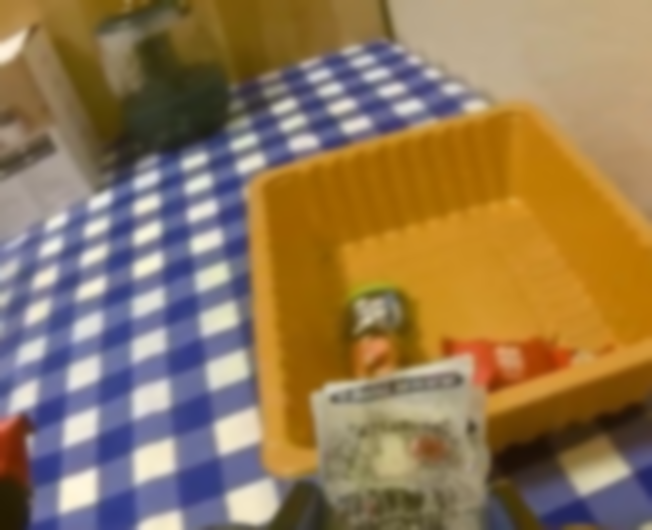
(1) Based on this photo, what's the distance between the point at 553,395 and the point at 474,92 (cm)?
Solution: 45.1 cm
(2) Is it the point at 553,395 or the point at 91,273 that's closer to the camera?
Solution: the point at 553,395
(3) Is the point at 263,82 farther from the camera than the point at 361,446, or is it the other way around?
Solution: the point at 263,82
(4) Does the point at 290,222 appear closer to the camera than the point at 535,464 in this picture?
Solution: nope
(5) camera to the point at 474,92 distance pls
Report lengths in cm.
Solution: 65.5 cm
